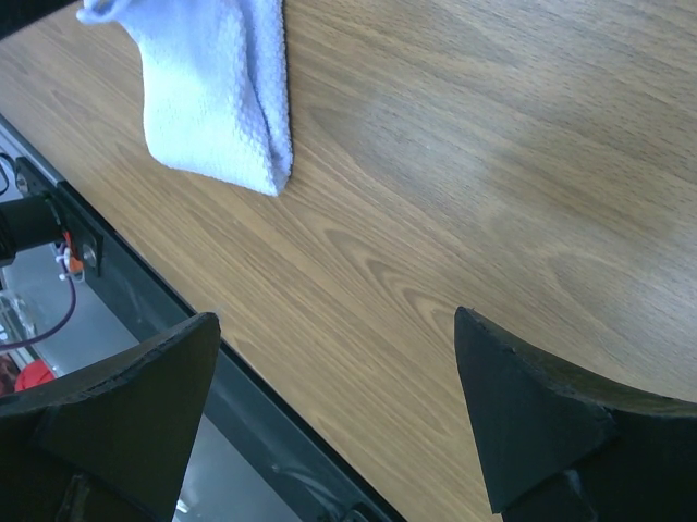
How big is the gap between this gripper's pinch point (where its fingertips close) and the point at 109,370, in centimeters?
7.4

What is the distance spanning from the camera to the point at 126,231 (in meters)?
0.461

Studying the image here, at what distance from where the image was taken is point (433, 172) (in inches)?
8.72

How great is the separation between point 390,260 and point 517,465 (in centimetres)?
17.2

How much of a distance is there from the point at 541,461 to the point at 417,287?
17.5cm

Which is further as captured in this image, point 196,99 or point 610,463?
point 196,99

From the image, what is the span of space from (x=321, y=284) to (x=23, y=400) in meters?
0.233

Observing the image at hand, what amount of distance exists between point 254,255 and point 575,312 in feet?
0.754

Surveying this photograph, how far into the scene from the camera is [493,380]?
10.8 cm

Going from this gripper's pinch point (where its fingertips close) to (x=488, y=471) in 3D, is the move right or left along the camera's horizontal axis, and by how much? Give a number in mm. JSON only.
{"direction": "right", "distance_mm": 42}

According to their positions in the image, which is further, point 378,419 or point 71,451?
point 378,419

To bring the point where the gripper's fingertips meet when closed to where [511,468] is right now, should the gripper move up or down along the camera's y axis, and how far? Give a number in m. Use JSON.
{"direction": "down", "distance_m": 0.027}

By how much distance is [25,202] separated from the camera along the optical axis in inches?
20.32

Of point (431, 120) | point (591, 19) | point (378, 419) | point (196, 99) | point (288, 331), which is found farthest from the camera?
point (288, 331)

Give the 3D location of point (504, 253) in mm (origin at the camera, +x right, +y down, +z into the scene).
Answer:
(77, -5, 214)

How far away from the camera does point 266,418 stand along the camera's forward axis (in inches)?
16.59

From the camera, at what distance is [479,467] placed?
0.277m

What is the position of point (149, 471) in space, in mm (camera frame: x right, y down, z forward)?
(-46, 48, 98)

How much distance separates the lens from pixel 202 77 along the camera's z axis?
0.875 ft

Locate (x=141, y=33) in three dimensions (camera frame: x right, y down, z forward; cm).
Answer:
(-13.6, -15.0, 27.6)

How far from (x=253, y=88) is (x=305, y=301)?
0.494 feet

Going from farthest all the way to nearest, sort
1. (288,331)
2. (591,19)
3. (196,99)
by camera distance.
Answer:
(288,331) → (196,99) → (591,19)

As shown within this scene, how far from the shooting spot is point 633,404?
6.9 centimetres

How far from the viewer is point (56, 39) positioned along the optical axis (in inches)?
15.99

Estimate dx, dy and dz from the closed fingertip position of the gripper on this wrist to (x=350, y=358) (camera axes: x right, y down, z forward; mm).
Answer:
(5, 49, 165)

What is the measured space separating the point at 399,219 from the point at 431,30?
95 mm
